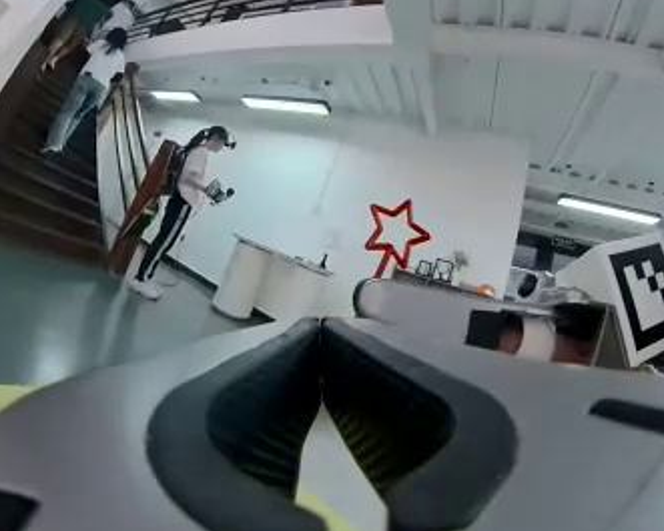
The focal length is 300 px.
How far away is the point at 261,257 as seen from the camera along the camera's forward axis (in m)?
2.852

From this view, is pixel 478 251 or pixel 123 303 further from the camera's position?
pixel 478 251

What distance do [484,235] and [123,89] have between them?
4.620 metres

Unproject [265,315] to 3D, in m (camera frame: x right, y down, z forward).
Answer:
(-0.647, 0.512, 3.058)

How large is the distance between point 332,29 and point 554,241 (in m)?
4.290

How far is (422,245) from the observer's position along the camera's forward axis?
266.8cm

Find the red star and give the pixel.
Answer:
(398, 233)

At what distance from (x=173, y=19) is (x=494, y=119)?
15.899 feet

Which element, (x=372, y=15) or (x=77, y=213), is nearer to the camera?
(x=372, y=15)

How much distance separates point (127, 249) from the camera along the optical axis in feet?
7.474

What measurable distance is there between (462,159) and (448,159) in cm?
13.4

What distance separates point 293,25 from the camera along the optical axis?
1.987 m

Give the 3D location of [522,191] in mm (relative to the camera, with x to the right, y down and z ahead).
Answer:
(1726, -578, 2445)

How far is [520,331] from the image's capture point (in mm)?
147

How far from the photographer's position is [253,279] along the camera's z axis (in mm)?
2871

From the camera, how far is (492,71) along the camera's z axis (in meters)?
1.833

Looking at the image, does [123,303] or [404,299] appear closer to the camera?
[404,299]

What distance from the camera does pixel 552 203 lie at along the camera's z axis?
11.067 feet
